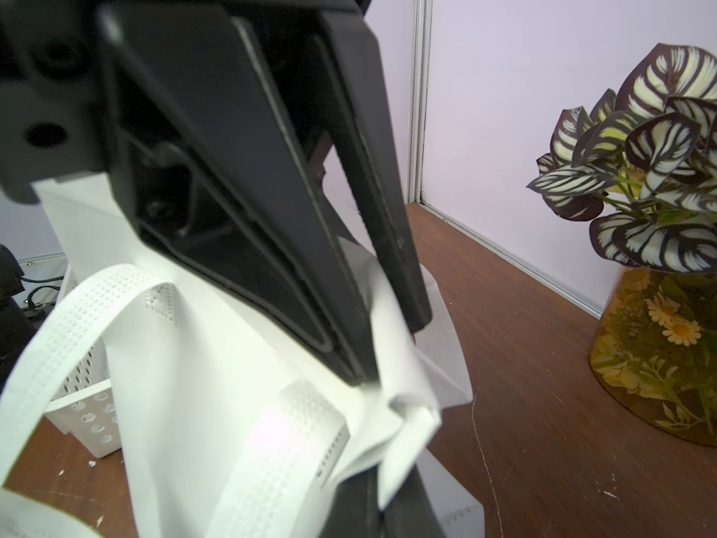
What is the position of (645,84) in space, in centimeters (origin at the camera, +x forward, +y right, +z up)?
(22.3, 21.8, 13.1)

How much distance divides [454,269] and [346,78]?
54.7 centimetres

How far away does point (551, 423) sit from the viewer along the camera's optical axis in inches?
11.87

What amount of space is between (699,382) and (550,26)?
17.88 inches

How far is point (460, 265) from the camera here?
0.599m

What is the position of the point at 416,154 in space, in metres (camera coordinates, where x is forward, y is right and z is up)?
(0.747, 0.147, 0.264)

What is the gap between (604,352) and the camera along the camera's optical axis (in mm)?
324

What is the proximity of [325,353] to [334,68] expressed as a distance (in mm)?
68

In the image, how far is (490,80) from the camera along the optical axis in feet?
1.776

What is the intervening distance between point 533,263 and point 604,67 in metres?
0.285

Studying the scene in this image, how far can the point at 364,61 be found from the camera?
0.265ft

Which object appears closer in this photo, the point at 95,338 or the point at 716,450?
the point at 95,338

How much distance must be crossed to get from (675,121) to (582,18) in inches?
13.31

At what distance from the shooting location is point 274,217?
0.062 metres

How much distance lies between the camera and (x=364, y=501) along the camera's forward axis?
0.207 ft

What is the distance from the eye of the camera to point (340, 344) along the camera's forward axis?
0.248 feet

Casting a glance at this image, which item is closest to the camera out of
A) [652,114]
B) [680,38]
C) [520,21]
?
[652,114]

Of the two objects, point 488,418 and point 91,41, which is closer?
point 91,41

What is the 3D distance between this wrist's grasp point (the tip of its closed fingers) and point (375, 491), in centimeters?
3.0

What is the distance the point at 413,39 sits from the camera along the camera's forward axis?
2.109 feet

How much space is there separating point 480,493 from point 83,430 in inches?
13.57

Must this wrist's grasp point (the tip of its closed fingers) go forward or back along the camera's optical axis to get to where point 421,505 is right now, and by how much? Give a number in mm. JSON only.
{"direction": "back", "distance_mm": 33}

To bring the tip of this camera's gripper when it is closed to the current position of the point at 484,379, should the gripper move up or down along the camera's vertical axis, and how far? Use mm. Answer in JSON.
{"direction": "down", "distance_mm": 71}

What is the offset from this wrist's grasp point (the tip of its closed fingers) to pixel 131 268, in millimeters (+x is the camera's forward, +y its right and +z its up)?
(35, -99, 52)

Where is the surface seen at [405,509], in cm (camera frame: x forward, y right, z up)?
(6.0, 1.0, -4.5)

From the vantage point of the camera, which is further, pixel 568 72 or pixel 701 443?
pixel 568 72

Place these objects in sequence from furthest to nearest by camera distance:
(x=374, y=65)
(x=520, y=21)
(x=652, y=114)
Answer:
(x=520, y=21)
(x=652, y=114)
(x=374, y=65)
